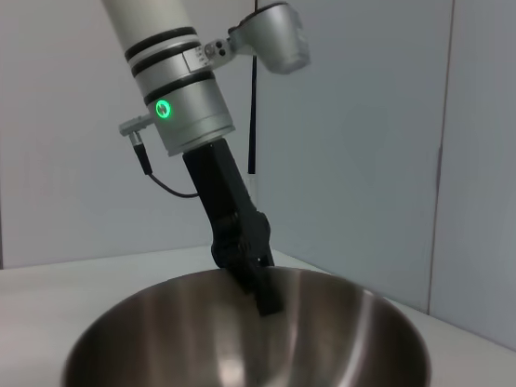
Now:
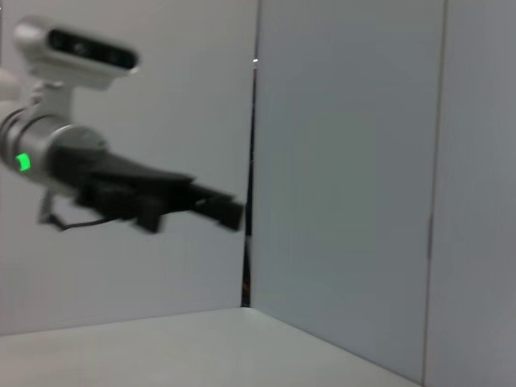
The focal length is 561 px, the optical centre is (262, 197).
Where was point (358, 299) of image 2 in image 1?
[363, 231]
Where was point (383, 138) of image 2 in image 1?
[392, 67]
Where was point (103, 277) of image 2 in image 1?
[107, 212]
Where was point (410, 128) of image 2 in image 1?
[421, 56]
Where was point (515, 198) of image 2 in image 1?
out of view
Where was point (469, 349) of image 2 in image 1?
[473, 278]
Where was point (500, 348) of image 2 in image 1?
[506, 277]
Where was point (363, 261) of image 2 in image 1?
[369, 194]
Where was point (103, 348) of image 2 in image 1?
[110, 280]
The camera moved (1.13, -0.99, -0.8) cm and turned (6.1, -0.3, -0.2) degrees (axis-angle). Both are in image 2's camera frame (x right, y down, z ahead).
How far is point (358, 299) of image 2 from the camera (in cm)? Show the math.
Same point in image 1: (363, 231)
Lens distortion: small
With the camera's turn undone = (363, 231) rotated by (-6.1, 0.3, 0.2) degrees = (367, 292)
Parallax in x = 367 − 358 = 9 px, too small to triangulate
Depth by eye ≈ 77.0 cm
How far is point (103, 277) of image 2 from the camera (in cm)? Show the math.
Same point in image 1: (107, 212)
Lens distortion: small
With the camera's turn undone = (107, 212) rotated by (-6.1, 0.3, 0.2) degrees = (109, 272)
Parallax in x = 109 − 103 = 6 px, too small to triangulate
Depth by eye ≈ 87.9 cm
